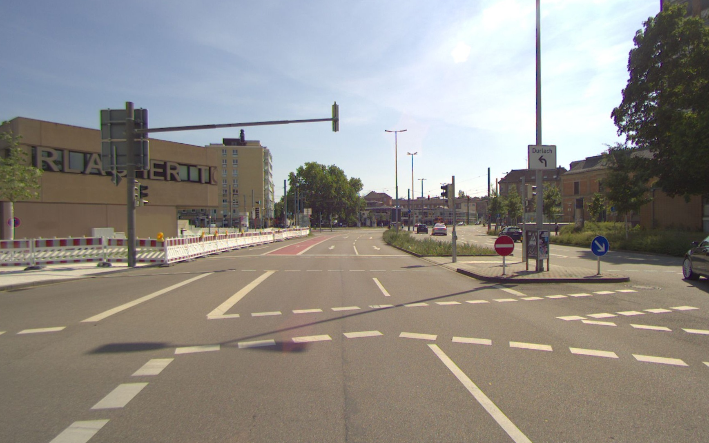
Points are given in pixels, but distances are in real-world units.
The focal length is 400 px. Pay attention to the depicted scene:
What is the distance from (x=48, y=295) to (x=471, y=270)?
10.3m

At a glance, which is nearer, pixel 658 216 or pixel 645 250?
pixel 645 250

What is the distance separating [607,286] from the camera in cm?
934

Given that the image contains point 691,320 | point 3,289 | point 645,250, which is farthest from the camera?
point 645,250

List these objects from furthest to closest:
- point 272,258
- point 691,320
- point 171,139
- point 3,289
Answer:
point 171,139, point 272,258, point 3,289, point 691,320

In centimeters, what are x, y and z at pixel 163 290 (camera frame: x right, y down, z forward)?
(-408, 142, 875)

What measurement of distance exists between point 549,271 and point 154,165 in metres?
27.9

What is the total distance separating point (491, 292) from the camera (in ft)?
28.4

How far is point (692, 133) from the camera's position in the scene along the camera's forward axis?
23407 millimetres

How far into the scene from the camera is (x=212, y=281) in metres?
9.97

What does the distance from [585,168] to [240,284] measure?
272ft

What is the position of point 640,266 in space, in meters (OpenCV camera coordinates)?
(10.17, 1.53, 13.90)

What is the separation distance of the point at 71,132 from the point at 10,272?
666 inches

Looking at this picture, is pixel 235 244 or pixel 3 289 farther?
pixel 235 244

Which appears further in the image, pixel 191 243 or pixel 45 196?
pixel 45 196

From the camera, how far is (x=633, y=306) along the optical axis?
7245mm

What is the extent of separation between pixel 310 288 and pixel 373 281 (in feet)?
6.25

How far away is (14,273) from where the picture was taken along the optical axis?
11.9m

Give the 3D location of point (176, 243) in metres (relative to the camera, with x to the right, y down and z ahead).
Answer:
(-7.69, 0.91, 17.71)

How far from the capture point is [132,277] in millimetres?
11173

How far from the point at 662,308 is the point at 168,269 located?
12739mm

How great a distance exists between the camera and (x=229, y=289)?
8.71 metres

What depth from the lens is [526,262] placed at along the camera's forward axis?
532 inches
